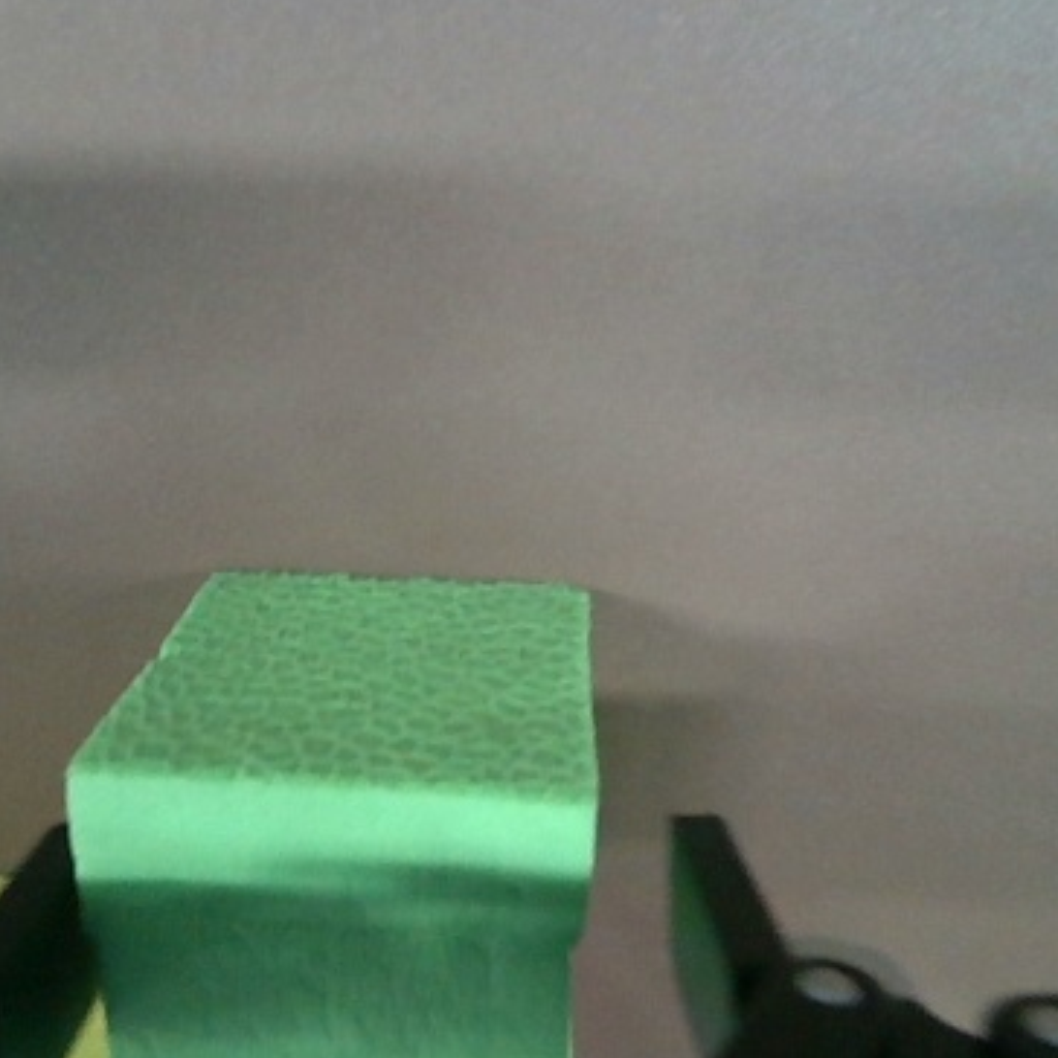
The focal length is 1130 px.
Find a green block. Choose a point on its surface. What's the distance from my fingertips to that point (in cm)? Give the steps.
Where the fingertips would meet: at (391, 847), depth ≈ 16.4 cm
Green block: at (332, 809), depth ≈ 12.1 cm
Ahead = object depth − fingertip depth = 12.1 − 16.4 = -4.3 cm
Right of the fingertips ≈ -0.4 cm
Down from the fingertips ≈ -2.0 cm
Distance = √(ahead² + right² + down²) = √((-4.3)² + (-0.4)² + (-2.0)²) = 4.8 cm
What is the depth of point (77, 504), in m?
0.180
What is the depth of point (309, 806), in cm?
12.1
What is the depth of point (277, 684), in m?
0.143
